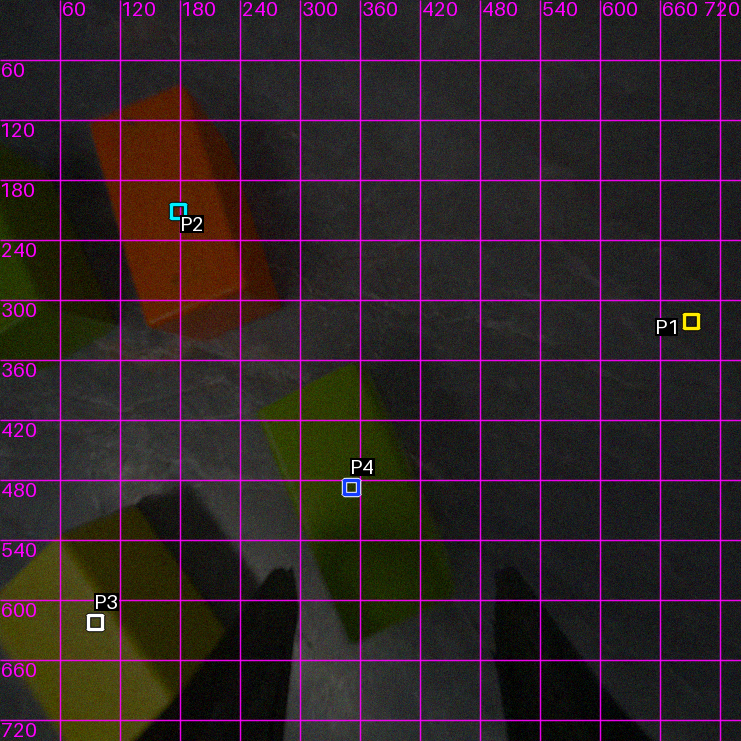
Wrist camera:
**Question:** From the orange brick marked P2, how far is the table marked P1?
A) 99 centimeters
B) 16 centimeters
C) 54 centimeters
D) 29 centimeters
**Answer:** B)

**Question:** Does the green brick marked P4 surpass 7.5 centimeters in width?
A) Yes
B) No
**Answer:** B)

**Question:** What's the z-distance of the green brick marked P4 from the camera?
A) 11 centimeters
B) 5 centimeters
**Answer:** A)

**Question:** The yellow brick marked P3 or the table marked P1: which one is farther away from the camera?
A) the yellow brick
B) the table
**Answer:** B)

